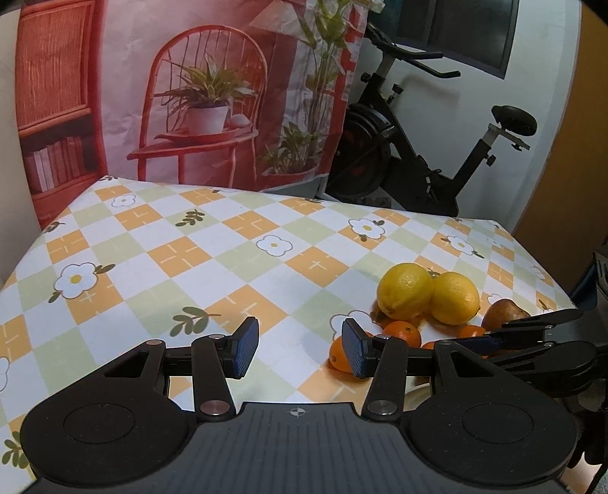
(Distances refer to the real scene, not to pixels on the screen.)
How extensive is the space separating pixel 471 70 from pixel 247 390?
5.237 ft

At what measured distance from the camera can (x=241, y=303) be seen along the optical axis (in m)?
0.266

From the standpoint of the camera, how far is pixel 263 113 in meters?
0.880

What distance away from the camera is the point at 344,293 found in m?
0.301

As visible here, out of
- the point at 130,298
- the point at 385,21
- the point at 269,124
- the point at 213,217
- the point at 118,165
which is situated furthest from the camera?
the point at 385,21

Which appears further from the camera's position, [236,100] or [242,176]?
[242,176]

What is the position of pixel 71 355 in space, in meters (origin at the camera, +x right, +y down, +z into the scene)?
(-0.193, 0.084, 0.173)

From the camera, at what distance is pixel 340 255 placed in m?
0.356

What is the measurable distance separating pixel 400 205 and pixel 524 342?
4.128 feet

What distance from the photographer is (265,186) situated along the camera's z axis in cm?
108.7

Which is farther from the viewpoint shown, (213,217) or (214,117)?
(214,117)

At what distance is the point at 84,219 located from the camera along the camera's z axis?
319 mm

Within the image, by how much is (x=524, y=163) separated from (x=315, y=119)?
41.37 inches

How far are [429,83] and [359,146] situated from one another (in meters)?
0.558

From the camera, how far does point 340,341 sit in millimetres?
214

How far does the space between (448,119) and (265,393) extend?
1.516m

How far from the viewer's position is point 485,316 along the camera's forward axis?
0.260 meters

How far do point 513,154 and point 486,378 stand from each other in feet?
4.928

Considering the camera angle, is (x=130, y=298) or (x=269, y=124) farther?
(x=269, y=124)

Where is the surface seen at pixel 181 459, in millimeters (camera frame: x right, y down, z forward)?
(-23, 40, 42)

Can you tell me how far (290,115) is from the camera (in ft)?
3.201

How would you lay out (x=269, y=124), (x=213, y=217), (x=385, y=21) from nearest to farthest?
1. (x=213, y=217)
2. (x=269, y=124)
3. (x=385, y=21)

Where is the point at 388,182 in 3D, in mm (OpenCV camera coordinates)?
(447, -374, 1334)
